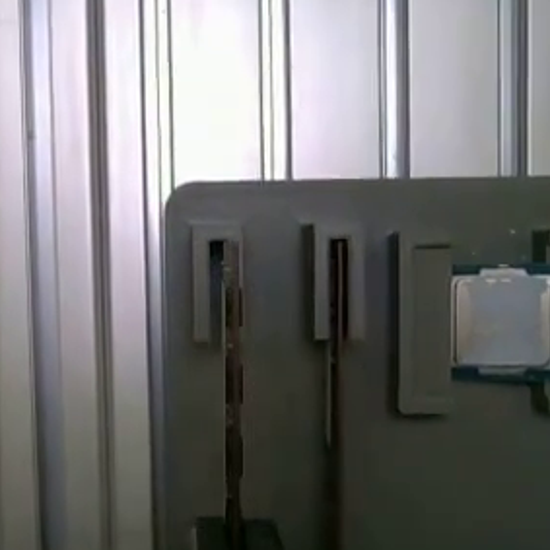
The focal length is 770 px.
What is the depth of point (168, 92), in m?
0.253
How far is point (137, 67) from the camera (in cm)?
25.3
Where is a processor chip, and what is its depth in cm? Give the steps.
Location: (508, 319)
Edge pixels: (509, 265), (509, 379)
Span in the image = 379 - 265 = 114 px
Real span: about 3.6 cm
Depth = focal length * real span / span in the image = 770 * 3.6 / 114 = 24.3 cm
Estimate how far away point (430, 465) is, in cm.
25.0
